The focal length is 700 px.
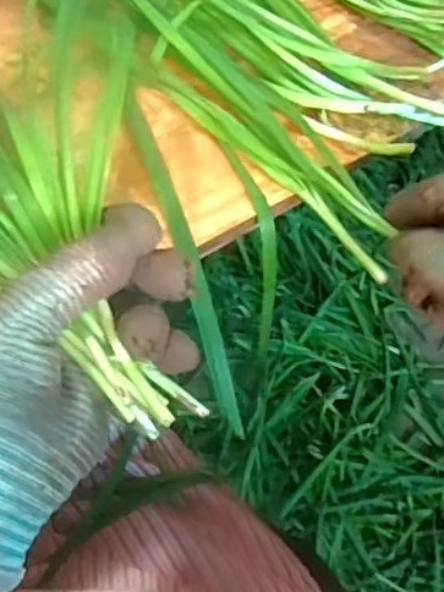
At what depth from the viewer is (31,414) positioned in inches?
9.89

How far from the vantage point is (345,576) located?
83.6cm

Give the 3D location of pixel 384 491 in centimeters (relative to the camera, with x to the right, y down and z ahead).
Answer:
(21.5, 25.7, 89.4)

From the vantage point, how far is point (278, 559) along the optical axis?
484mm

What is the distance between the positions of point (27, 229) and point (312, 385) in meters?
0.73

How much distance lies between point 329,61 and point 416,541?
0.69m

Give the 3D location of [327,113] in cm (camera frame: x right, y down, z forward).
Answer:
(6.2, -10.6, 40.3)

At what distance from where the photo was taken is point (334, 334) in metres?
1.02

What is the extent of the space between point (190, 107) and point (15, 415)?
0.686 ft

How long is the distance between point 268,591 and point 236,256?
647 millimetres

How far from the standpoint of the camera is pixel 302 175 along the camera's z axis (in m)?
0.37

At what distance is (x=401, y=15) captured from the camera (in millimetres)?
414

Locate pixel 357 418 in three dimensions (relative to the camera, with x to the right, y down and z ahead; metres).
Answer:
(0.191, 0.172, 0.953)

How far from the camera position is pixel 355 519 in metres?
0.87

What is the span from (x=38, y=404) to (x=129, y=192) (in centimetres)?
15.4

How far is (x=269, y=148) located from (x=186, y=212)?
0.192 feet

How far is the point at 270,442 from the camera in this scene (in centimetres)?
89.6

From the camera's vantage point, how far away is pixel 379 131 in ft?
1.32
